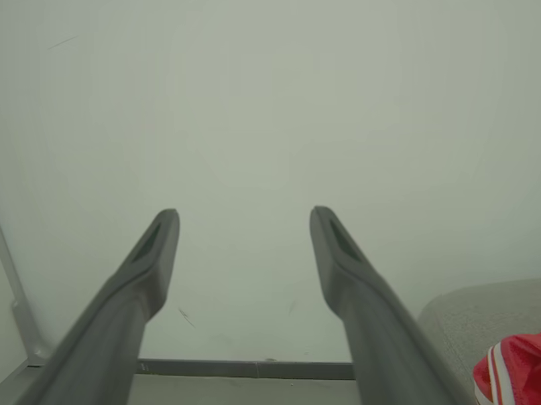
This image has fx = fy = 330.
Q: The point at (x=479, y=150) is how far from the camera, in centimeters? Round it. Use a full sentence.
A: The camera sees the point at (x=479, y=150) at a depth of 63cm.
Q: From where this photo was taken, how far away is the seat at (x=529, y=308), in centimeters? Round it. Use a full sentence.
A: The seat at (x=529, y=308) lies at roughly 43cm from the camera.
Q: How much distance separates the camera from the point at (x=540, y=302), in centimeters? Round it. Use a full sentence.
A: Measured from the camera, the point at (x=540, y=302) is 43cm away.
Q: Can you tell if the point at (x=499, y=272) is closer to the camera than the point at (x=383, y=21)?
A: no
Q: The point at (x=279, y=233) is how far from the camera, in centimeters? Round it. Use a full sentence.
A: From the viewpoint of this photo, the point at (x=279, y=233) is 72cm away.
